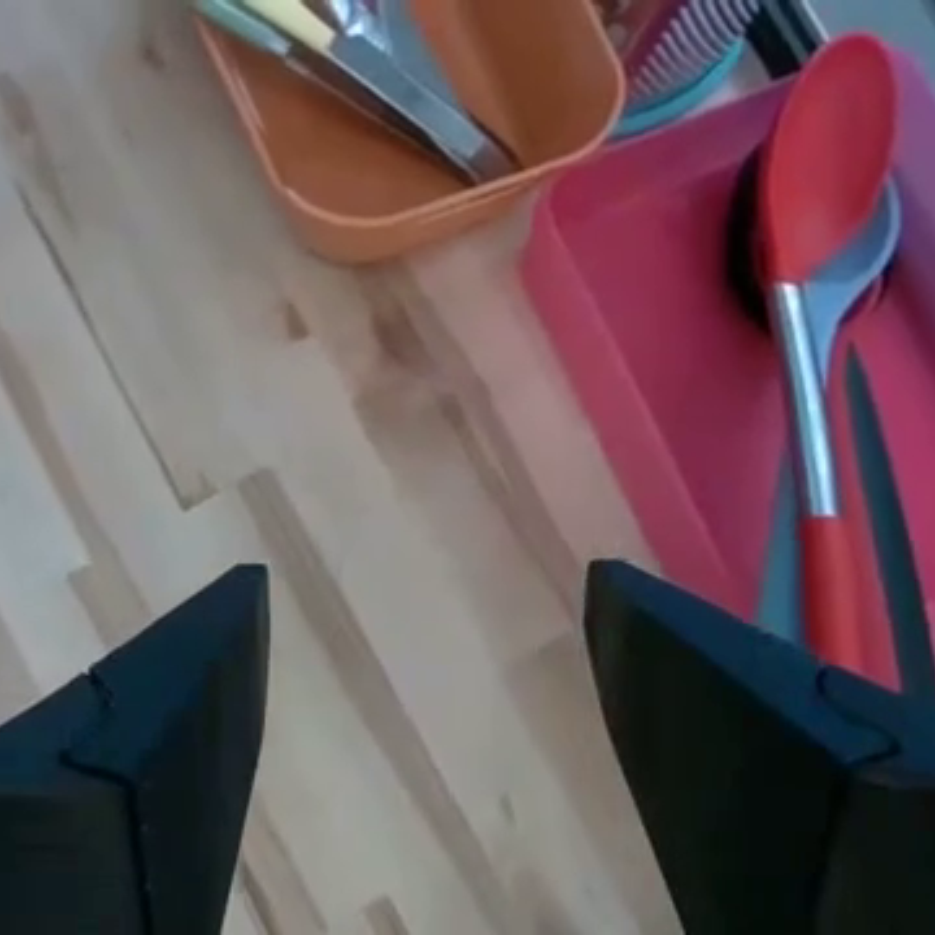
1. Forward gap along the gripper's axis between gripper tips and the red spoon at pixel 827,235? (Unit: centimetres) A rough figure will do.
Around 28 cm to go.
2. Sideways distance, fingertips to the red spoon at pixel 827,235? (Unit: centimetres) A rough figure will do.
Roughly 19 cm right for the red spoon at pixel 827,235.
